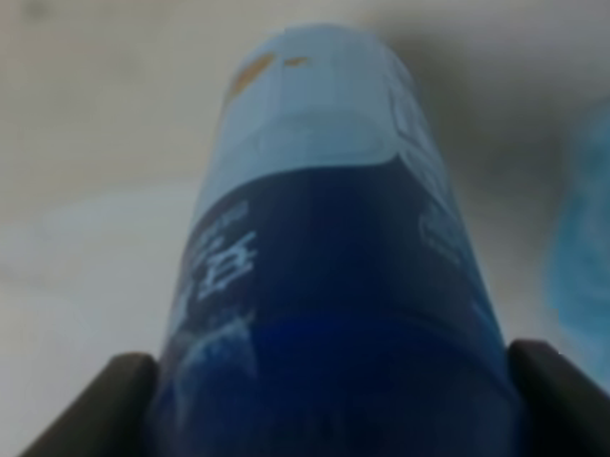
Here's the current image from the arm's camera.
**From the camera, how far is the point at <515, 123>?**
Approx. 36.0 cm.

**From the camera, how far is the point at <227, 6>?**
Approx. 33.2 cm.

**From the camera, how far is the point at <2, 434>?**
Approx. 34.8 cm.

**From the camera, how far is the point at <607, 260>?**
Approx. 33.0 cm.

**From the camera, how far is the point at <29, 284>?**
Approx. 33.9 cm.

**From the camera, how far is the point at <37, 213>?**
Approx. 33.5 cm.

